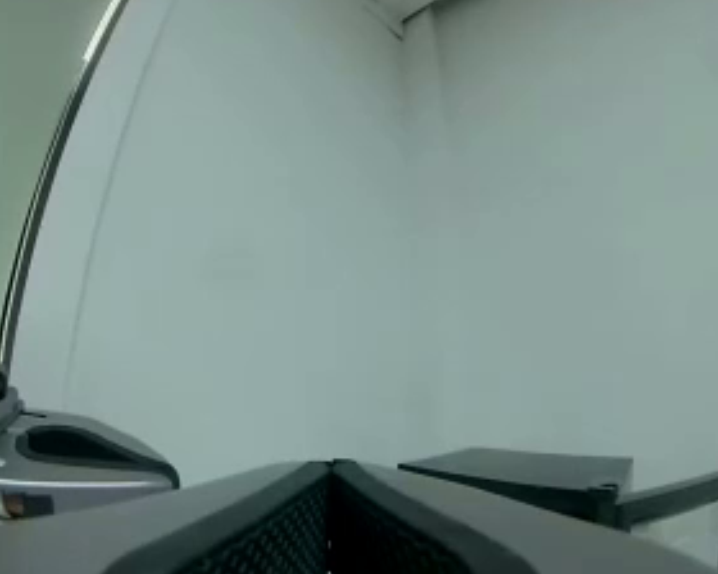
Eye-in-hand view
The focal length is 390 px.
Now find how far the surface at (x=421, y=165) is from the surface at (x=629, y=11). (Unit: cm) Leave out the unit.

85.3

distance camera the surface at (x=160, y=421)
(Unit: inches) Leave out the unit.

25.6

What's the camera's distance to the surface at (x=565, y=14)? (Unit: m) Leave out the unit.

1.066

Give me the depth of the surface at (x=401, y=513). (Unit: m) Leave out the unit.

0.079

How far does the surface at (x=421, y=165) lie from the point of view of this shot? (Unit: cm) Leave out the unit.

133.2

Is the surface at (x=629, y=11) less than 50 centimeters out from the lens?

no

